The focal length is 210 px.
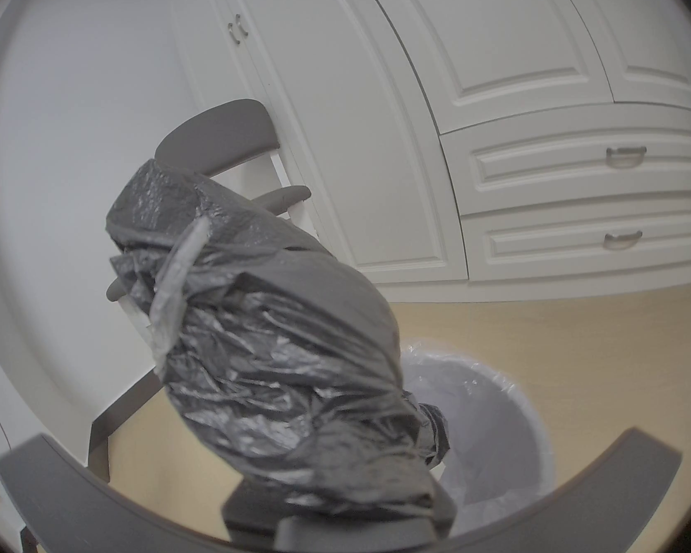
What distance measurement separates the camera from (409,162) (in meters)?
0.45

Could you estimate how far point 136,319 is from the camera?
0.27 meters

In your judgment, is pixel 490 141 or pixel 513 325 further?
pixel 513 325

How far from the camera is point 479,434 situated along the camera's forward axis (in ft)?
0.55

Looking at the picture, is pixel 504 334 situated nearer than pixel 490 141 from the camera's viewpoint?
No

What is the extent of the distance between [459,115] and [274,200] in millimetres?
404

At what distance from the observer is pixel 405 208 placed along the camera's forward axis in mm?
517

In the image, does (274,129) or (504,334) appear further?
(274,129)

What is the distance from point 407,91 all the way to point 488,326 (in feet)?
1.88

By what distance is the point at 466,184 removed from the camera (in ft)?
1.34

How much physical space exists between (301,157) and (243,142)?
17.8 centimetres

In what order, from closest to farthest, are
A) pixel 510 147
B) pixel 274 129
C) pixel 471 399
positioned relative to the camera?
pixel 471 399 < pixel 510 147 < pixel 274 129

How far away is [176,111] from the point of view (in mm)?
704

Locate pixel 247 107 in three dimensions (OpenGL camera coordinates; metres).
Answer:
(-0.285, 0.497, -0.487)

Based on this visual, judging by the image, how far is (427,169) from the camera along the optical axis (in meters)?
0.44

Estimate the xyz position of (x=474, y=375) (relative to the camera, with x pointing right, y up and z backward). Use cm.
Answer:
(11.7, -8.9, -17.0)

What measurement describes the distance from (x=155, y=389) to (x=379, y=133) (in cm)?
121.2

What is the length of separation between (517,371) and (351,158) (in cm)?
61.3

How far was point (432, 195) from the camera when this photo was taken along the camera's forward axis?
465mm

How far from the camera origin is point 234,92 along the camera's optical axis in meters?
0.53

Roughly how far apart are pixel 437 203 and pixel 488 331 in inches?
13.02

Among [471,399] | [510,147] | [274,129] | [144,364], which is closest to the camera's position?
[471,399]

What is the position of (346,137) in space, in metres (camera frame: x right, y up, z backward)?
(0.006, 0.350, -0.482)
